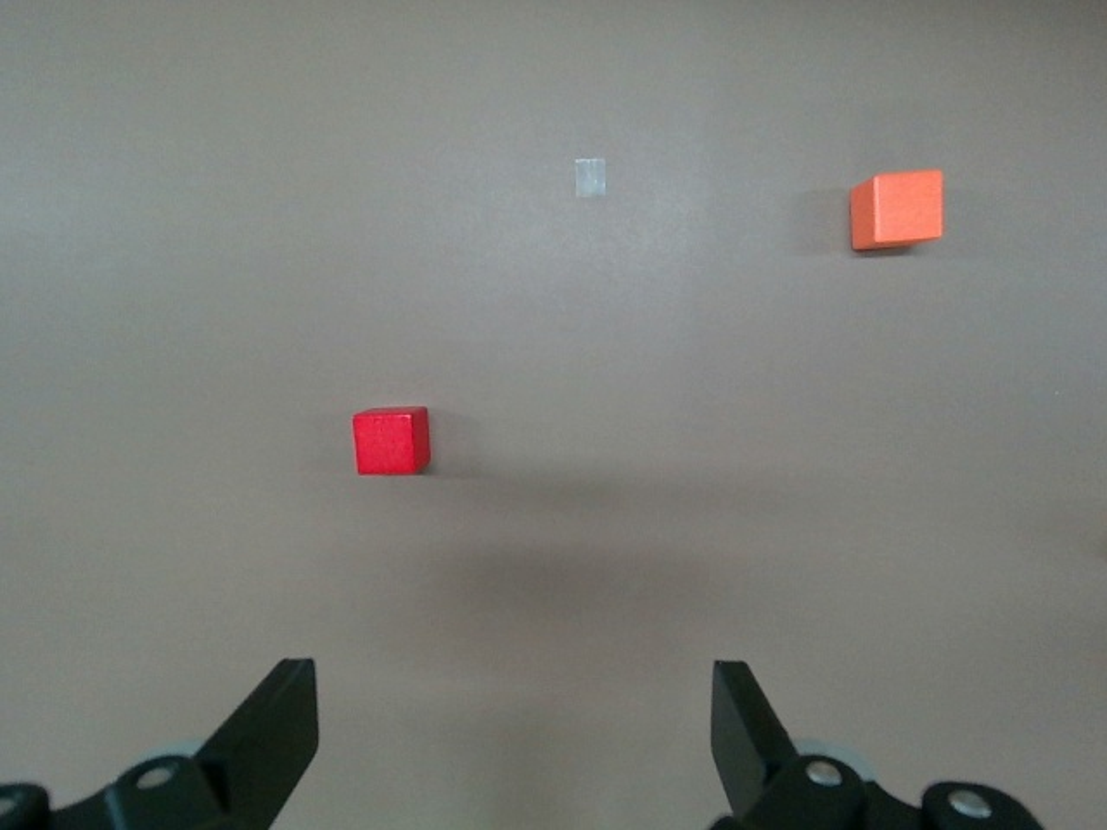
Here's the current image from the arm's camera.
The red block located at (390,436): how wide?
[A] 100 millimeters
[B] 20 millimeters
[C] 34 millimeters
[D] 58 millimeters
D
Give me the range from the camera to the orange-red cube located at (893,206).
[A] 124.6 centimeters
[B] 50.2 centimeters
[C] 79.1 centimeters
B
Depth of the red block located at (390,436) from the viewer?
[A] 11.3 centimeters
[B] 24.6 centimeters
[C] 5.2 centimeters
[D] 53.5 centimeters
D
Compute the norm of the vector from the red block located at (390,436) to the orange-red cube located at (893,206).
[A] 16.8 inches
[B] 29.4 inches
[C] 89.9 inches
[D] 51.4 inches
A
